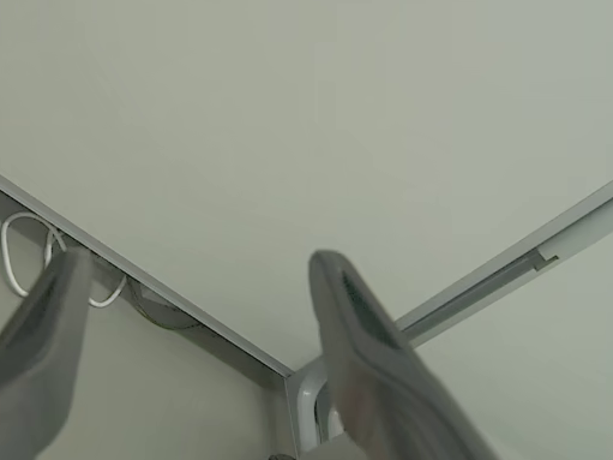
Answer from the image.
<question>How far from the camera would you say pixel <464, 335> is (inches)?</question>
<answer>38in</answer>
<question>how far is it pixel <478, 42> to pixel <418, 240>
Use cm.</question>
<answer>28cm</answer>
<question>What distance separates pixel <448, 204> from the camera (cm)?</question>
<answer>81cm</answer>
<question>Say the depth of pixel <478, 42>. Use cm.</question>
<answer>68cm</answer>
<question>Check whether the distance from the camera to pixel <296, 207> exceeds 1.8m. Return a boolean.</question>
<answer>False</answer>
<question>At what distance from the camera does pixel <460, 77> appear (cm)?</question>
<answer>71cm</answer>
